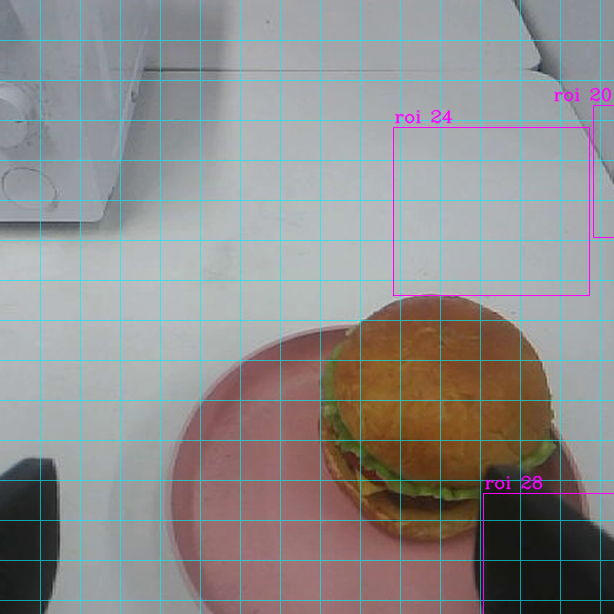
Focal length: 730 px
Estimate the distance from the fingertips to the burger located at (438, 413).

21.5 centimetres.

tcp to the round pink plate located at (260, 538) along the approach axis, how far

21.0 centimetres.

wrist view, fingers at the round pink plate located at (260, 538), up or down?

Down.

